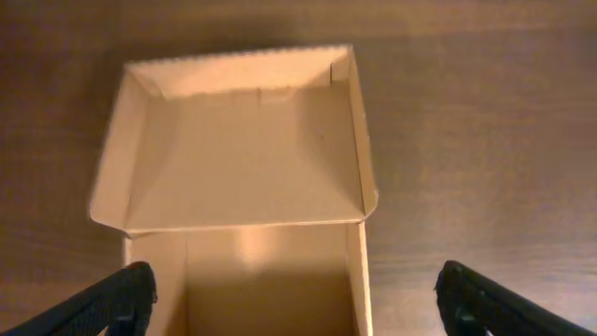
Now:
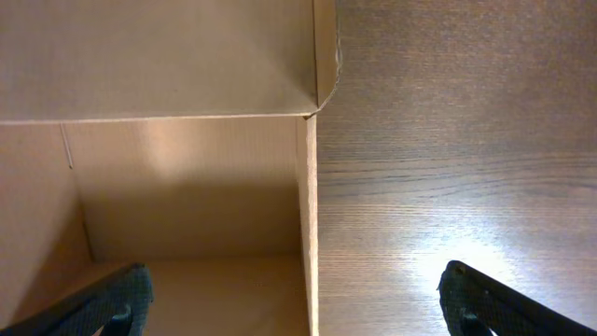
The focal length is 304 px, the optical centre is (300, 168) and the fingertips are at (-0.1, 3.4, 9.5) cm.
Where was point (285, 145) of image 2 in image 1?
[339, 243]
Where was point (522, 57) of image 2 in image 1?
[506, 173]
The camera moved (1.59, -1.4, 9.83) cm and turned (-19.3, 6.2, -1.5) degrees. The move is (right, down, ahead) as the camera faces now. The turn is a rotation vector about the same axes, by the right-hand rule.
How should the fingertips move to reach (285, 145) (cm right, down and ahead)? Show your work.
In image 1: (339, 243)
Lens distortion: small
Corrected for the turn = (339, 243) rotated by (19.3, -6.2, 1.5) degrees = (304, 139)
Shift in x = 304 − 285 = 19 px
Pixels from centre = 304 − 300 = 4 px
Depth = (focal length × move right − pixels from centre × move ahead) ÷ shift = (304 × 1.59 − 4 × 9.83) ÷ 19 = (483.36 − 39.32) ÷ 19 = 444.04 ÷ 19 = 23.4 cm
Right of the camera = (x − centre x) × depth ÷ focal length = (285 − 300) × 23.4 ÷ 304 = -1.2 cm
Down from the camera = (y − centre y) × depth ÷ focal length = (145 − 168) × 23.4 ÷ 304 = -1.8 cm
From the fingertips = (right, down, depth) − fingertips = (-1.2, -1.8, 23.4) − (-0.1, 3.4, 9.5) = (-1.1, -5.2, 13.9) cm
Between the fingers? no
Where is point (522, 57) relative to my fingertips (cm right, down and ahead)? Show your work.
In image 1: (506, 173)
Lens distortion: small
Corrected for the turn = (506, 173) rotated by (19.3, -6.2, 1.5) degrees = (471, 75)
Shift in x = 471 − 522 = -51 px
Pixels from centre = 471 − 300 = 171 px
Depth = (focal length × move right − pixels from centre × move ahead) ÷ shift = (304 × 1.59 − 171 × 9.83) ÷ (-51) = (483.36 − 1680.93) ÷ (-51) = -1197.57 ÷ (-51) = 23.5 cm
Right of the camera ≈ 17.5 cm
Down from the camera ≈ -8.7 cm
From the fingertips = (right, down, depth) − fingertips = (17.5, -8.7, 23.5) − (-0.1, 3.4, 9.5) = (17.6, -12.1, 14.0) cm
Between the fingers? no
